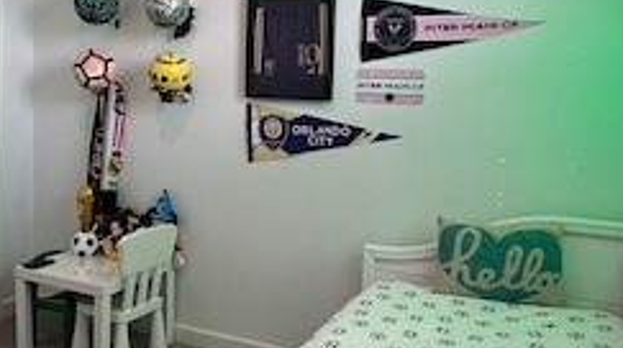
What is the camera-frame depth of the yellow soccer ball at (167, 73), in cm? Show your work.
Edge pixels: (170, 50), (171, 103)
Real size across the view: about 24.7 cm
Apparent size = sqrt((171 - 170)^2 + (103 - 50)^2) = 53 px
Focal length: about 640 px
Depth = focal length * real size / apparent size = 640 * 24.7 / 53 = 298.3 cm
